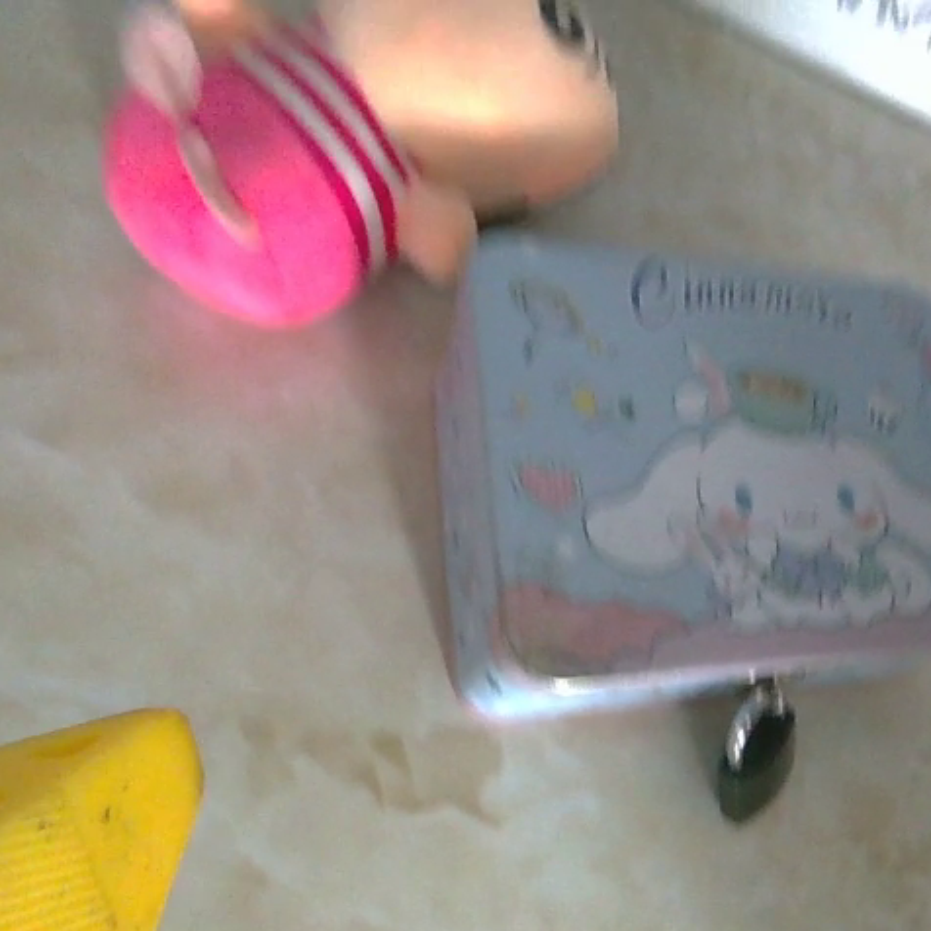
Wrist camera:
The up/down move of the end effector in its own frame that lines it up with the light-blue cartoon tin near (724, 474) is 2.1 cm down.
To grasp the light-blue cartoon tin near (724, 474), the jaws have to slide right.
